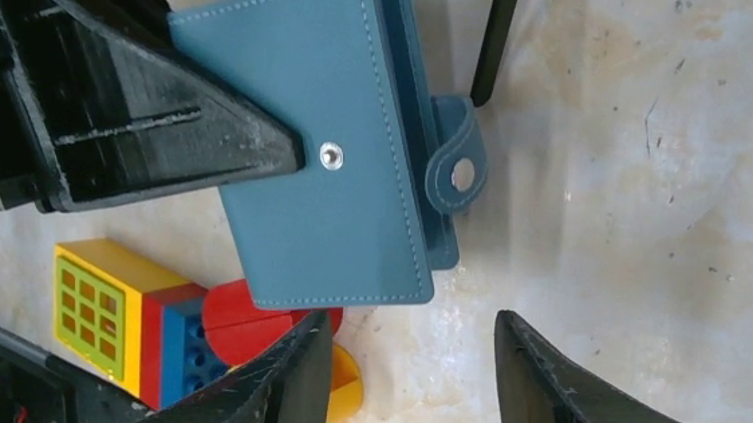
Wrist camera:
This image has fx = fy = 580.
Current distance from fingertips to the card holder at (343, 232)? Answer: 0.051 m
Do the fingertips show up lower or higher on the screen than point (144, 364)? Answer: higher
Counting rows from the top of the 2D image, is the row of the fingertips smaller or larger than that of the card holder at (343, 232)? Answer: larger
